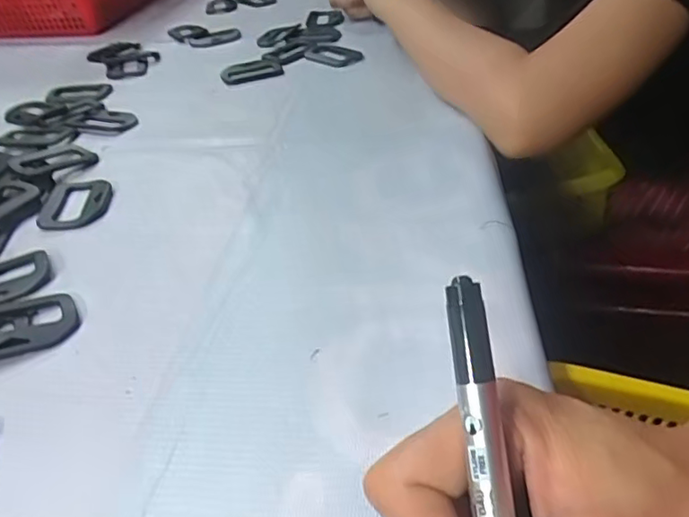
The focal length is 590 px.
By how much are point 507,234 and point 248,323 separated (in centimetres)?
15.9

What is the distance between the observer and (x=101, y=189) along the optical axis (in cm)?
42.2

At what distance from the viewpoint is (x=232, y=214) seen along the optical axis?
1.274ft

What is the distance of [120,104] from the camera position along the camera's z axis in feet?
1.782

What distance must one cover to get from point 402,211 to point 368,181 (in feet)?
0.156

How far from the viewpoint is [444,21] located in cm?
52.5

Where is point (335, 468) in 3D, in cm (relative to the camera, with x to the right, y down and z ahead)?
(-0.3, 8.2, 23.1)

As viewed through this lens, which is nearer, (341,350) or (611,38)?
(341,350)

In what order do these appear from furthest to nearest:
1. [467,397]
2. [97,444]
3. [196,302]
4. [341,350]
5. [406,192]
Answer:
[406,192], [196,302], [341,350], [97,444], [467,397]

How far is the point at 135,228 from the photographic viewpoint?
390 millimetres

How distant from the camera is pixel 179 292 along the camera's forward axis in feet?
1.083

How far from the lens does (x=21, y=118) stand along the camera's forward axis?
53.2 cm

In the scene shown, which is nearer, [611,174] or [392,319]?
[392,319]

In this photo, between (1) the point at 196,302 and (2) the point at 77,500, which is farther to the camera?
(1) the point at 196,302

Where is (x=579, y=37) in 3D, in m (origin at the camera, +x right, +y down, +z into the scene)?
(0.181, -0.170, 0.454)

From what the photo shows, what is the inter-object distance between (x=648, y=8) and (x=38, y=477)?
19.95 inches

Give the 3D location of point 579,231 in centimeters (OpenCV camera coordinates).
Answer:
(27.9, -3.3, 70.2)

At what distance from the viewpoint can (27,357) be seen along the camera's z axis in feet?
0.950

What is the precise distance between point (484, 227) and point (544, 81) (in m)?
0.149

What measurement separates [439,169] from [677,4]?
243 millimetres

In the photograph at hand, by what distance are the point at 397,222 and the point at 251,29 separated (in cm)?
58.4

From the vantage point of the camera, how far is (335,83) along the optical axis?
0.559m

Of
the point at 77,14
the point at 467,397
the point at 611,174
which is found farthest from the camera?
the point at 77,14
